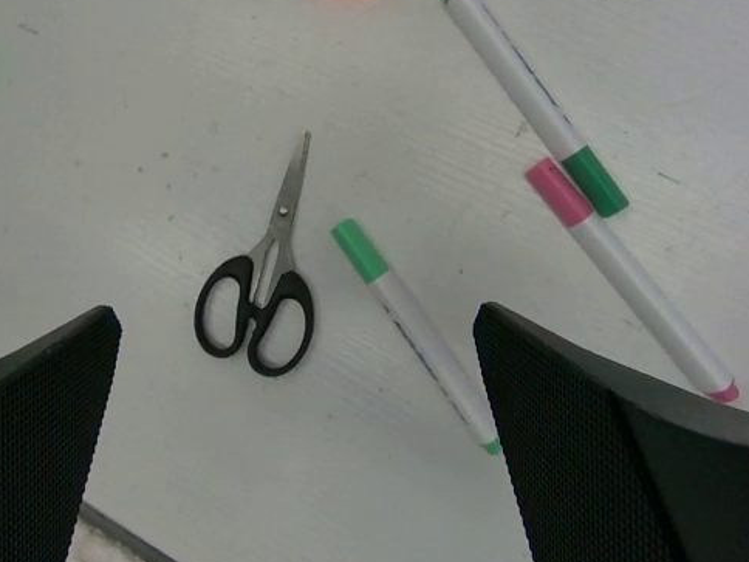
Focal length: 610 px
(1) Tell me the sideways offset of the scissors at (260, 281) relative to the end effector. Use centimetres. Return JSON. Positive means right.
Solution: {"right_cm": -1.8}
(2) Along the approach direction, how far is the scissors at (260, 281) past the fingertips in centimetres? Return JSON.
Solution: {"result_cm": 9.0}
